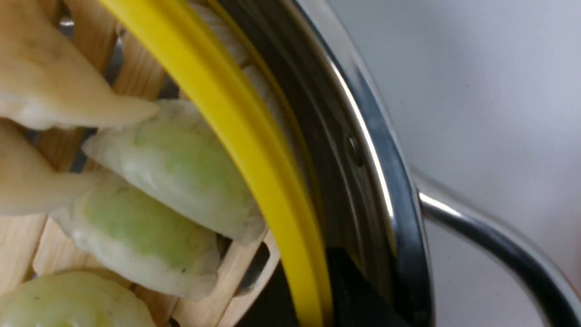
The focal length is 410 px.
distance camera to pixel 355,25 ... 16 cm
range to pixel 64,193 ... 13 cm
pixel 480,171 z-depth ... 16 cm
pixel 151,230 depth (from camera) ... 13 cm
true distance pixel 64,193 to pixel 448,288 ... 14 cm
